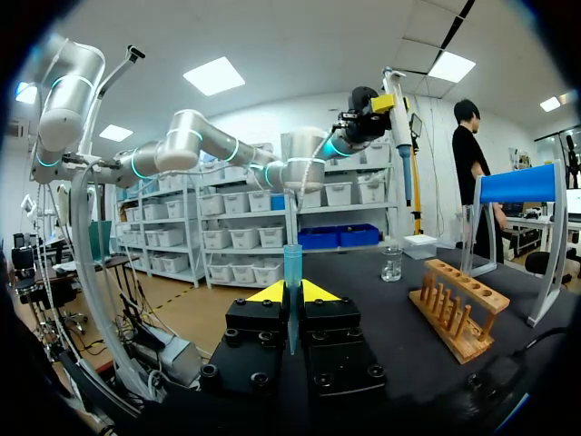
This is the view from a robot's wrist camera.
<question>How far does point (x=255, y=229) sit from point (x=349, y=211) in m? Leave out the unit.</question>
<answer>1.23</answer>
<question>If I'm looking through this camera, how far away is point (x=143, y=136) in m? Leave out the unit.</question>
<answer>2.79</answer>
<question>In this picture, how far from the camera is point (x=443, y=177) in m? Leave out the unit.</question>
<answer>2.14</answer>
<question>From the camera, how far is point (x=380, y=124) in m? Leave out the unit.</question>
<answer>0.32</answer>
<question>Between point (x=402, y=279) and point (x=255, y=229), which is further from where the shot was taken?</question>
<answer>point (x=255, y=229)</answer>
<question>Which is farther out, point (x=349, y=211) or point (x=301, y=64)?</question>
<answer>point (x=349, y=211)</answer>
